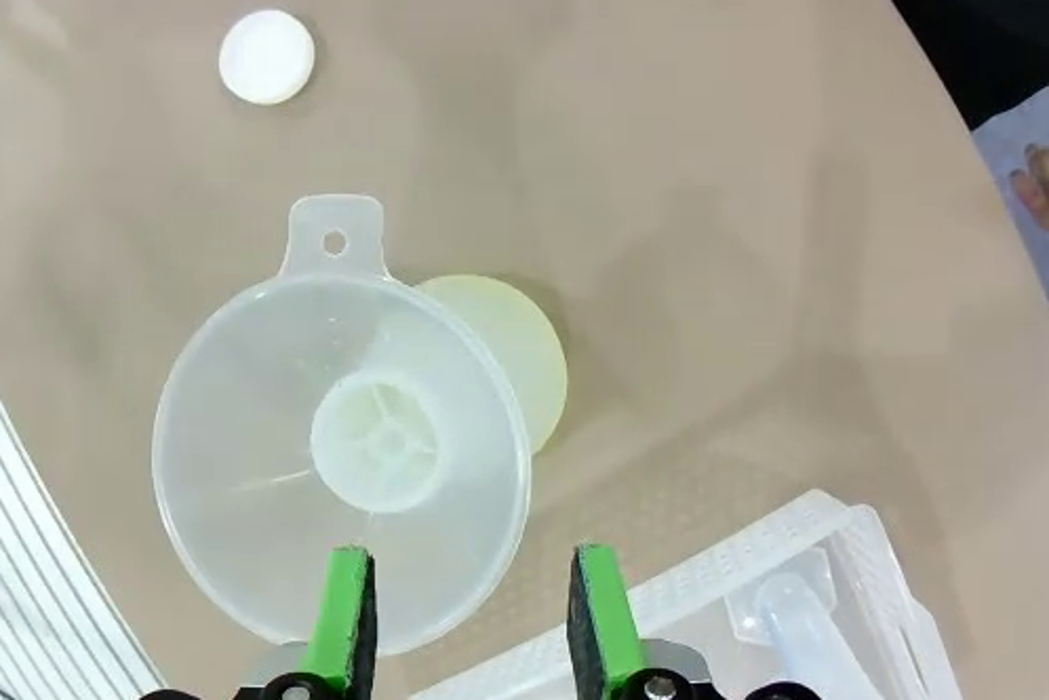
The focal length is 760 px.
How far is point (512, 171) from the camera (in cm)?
37.8
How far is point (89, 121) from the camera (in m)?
0.42
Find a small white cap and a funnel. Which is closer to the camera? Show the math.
Small white cap: pixel (266, 57), depth ≈ 38.8 cm
Funnel: pixel (338, 410), depth ≈ 23.9 cm
Compare the depths: 23.9 < 38.8
Closer: funnel
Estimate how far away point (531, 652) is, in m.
0.39
